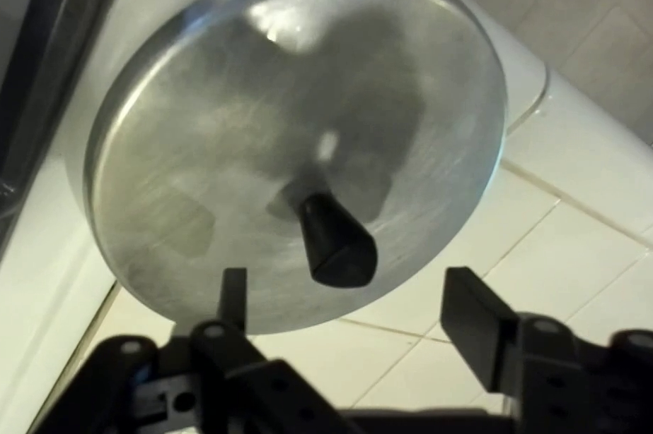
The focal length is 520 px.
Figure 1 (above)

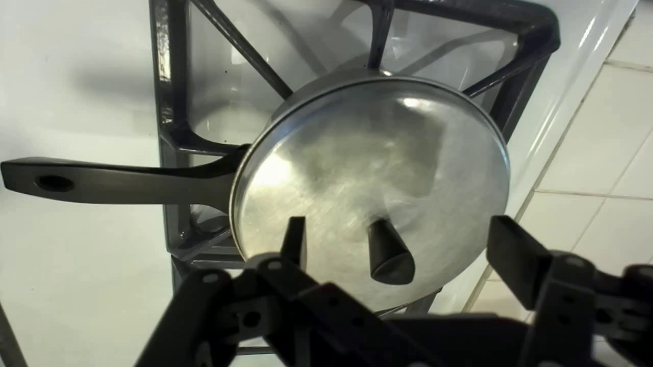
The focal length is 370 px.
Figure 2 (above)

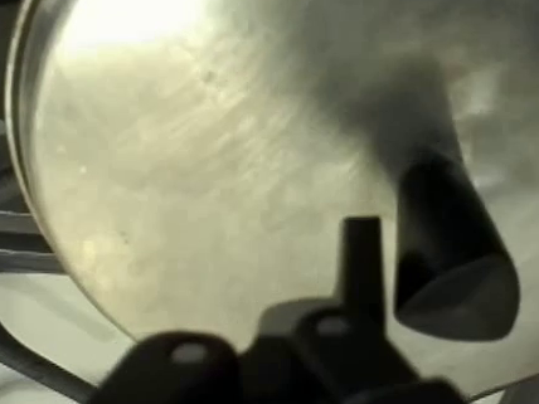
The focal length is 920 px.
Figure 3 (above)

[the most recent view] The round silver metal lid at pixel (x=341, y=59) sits 16.6 centimeters from the camera.
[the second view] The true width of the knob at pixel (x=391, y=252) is 2.1 centimeters.
